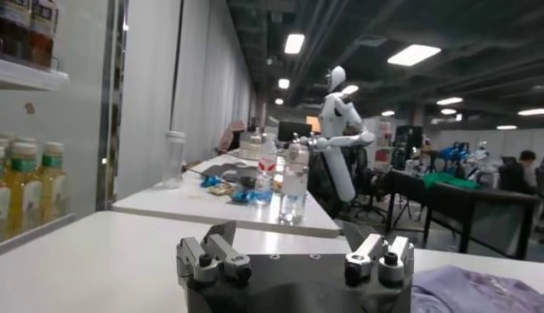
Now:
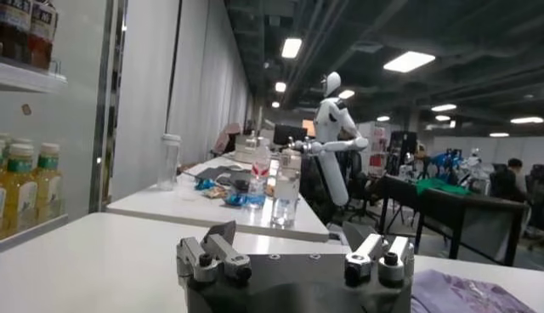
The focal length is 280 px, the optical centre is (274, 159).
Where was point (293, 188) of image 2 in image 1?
[301, 183]
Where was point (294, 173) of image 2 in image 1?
[302, 168]
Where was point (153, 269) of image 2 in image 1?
[160, 268]
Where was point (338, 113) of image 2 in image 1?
[344, 108]
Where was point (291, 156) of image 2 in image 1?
[298, 151]
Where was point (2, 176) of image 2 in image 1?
[6, 175]
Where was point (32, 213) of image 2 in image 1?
[37, 212]
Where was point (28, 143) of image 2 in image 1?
[31, 142]
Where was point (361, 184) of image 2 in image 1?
[367, 179]
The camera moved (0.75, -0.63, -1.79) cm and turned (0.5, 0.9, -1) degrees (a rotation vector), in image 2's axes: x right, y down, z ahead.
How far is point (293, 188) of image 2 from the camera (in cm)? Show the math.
Same point in image 1: (301, 183)
Lens distortion: small
With the camera's turn undone = (301, 183) rotated by (-0.5, -0.9, 1) degrees = (296, 186)
Parallax in x = 296 - 293 = 3 px, too small to triangulate
Depth by eye ~ 76.0 cm
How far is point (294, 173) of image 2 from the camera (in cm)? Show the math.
Same point in image 1: (302, 168)
Lens distortion: small
With the camera's turn undone = (302, 168) rotated by (-0.5, -0.9, 1) degrees = (297, 171)
Parallax in x = 297 - 294 = 3 px, too small to triangulate
Depth by eye ~ 75.5 cm
